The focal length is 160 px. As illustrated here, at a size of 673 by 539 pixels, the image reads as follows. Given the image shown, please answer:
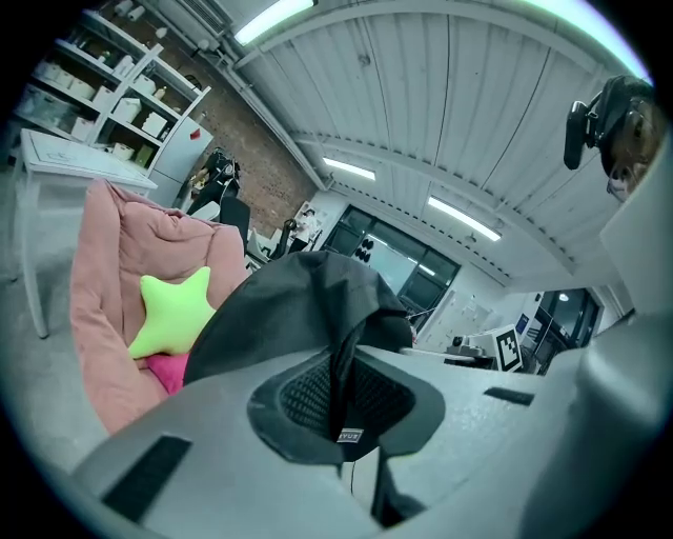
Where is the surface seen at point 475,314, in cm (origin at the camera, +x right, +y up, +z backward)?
(292.9, -96.6, -268.2)

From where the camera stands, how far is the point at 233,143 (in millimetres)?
2323

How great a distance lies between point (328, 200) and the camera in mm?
4762

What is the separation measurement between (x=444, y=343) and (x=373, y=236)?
328.2 centimetres

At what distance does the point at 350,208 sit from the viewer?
187.78 inches

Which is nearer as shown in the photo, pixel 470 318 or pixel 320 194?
pixel 470 318

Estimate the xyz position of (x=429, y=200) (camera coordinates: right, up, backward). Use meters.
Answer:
(1.449, 1.083, -2.198)

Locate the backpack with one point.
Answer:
(294, 305)

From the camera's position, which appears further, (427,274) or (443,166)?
(427,274)

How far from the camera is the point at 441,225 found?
3.288 metres

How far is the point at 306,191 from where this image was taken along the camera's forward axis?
463.9cm

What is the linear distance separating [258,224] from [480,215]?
4.947 m

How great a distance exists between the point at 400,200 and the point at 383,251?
145.5 cm

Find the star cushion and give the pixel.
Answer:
[174,312]

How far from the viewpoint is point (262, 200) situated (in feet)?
12.001

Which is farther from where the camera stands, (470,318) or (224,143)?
(470,318)

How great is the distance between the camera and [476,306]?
269.4 centimetres

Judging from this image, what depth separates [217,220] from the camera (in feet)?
2.223

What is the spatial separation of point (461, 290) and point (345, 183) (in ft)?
14.150
